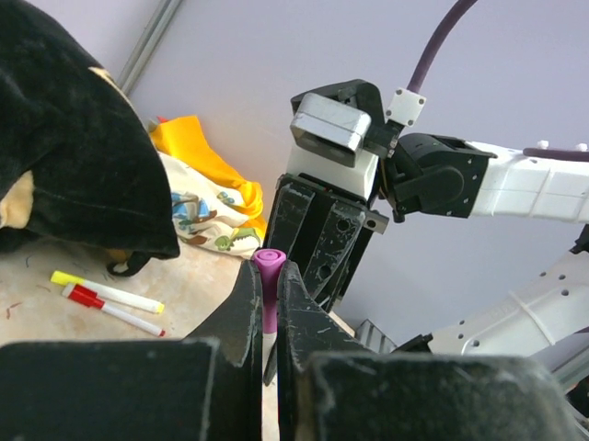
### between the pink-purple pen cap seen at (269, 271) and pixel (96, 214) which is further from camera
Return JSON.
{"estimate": "pixel (96, 214)"}

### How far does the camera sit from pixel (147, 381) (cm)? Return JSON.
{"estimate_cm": 3.1}

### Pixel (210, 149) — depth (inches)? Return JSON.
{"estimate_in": 32.1}

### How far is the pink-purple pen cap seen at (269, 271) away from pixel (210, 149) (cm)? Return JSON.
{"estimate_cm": 72.3}

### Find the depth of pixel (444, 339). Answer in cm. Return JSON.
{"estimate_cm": 46.3}

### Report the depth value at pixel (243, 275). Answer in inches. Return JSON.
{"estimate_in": 5.0}

